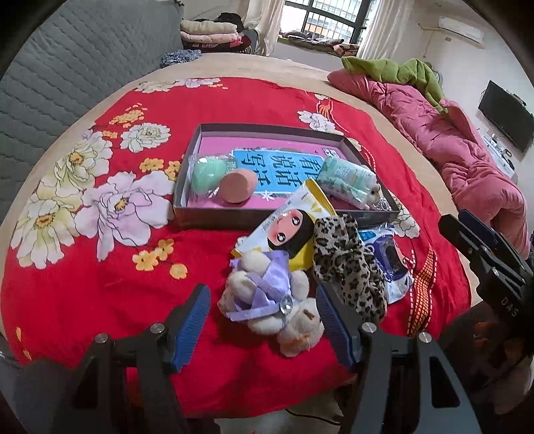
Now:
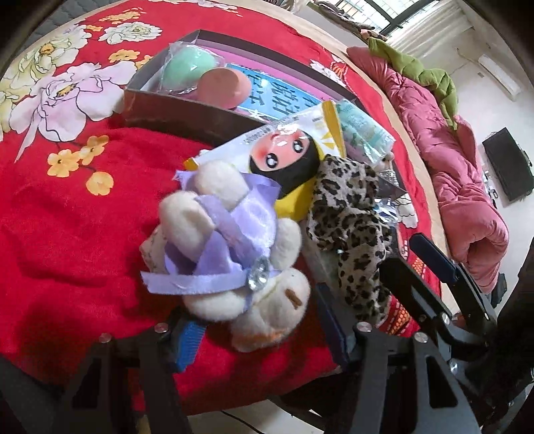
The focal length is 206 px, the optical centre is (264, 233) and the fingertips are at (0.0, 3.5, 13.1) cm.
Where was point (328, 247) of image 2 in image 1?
[331, 279]
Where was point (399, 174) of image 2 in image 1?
[390, 198]
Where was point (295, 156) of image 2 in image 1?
[296, 228]
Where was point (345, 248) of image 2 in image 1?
[343, 277]
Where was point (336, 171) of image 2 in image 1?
[324, 230]
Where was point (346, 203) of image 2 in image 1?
[336, 248]
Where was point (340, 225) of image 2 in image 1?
[334, 264]
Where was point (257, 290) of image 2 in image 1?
[287, 313]
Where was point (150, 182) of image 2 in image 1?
[212, 265]
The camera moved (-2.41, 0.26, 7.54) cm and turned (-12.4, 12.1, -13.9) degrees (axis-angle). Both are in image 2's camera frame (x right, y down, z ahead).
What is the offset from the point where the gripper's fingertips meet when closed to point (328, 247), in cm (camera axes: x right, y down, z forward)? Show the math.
Same point in image 1: (331, 279)
Lens distortion: small
Without the rotation = (331, 279) rotated by (12.4, -12.1, 13.9) degrees = (278, 242)
Parallax in x = 278 - 328 = -50 px
Pixels from centre = 278 - 264 = 14 px
Depth = (focal length × move right - pixels from centre × move ahead) / parallax = (206 × (-2.41) - 14 × 7.54) / (-50) = (-496.46 - 105.56) / (-50) = -602.02 / (-50) = 12.0 cm
Right of the camera = (x - centre x) × depth / focal length = (328 - 264) × 12.0 / 206 = 3.7 cm
Down from the camera = (y - centre y) × depth / focal length = (247 - 233) × 12.0 / 206 = 0.8 cm
From the fingertips = (right, down, depth) - fingertips = (3.7, 0.8, 12.0) - (0.0, 3.5, 13.1) = (3.7, -2.7, -1.1) cm
If I closed now, would that point be between the fingertips? no
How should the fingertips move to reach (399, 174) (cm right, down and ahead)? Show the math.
Same point in image 1: (390, 198)
Lens distortion: too large to triangulate
Estimated depth ≈ 22.0 cm
Right of the camera ≈ 17.7 cm
Down from the camera ≈ -7.8 cm
From the fingertips = (right, down, depth) - fingertips = (17.7, -7.8, 22.0) - (0.0, 3.5, 13.1) = (17.7, -11.3, 8.9) cm
If I closed now, would that point be between the fingertips? no
